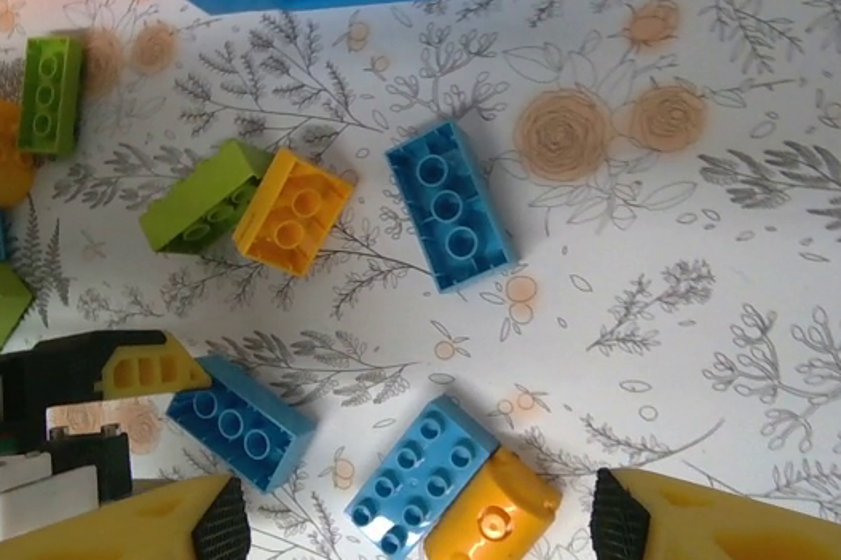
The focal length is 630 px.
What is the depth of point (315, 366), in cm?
29.1
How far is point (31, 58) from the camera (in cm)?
34.4
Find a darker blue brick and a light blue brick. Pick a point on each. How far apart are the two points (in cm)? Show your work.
Darker blue brick: pixel (447, 205), depth ≈ 25.6 cm
Light blue brick: pixel (415, 484), depth ≈ 25.3 cm
Offset across the image ≈ 11.5 cm
Depth offset = 25.6 - 25.3 = 0.3 cm
Distance = sqrt(offset across the image^2 + depth offset^2) = sqrt(11.5^2 + 0.3^2) = 11.5 cm
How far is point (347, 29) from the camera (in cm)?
29.2
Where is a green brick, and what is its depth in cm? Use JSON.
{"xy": [206, 195], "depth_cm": 27.8}
